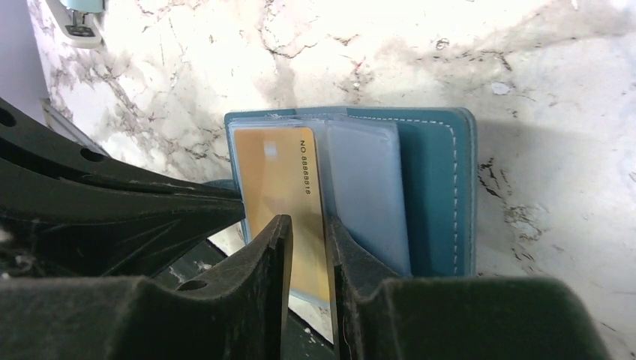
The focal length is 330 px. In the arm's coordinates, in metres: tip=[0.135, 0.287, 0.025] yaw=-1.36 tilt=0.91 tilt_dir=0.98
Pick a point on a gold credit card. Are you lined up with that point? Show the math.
Gold credit card: pixel (274, 150)
Where the gripper would land if it went straight down: (314, 220)
Error right in the image: about -0.023 m
Error up in the image: about 0.031 m
Image right, in the arm's axes = (cos(yaw), sin(yaw)) = (cos(-1.36), sin(-1.36)) = (0.209, -0.978)
Image up, in the arm's axes = (-sin(yaw), cos(yaw)) = (0.978, 0.209)
Move = error right * image right + error up * image up = -0.023 * (0.209, -0.978) + 0.031 * (0.978, 0.209) = (0.026, 0.029) m
Goal = tip + move = (0.135, 0.287) + (0.026, 0.029) = (0.161, 0.316) m
Length of the move = sqrt(0.026^2 + 0.029^2) = 0.039 m
Lined up (within 0.02 m)? 0.039 >= 0.02, so no
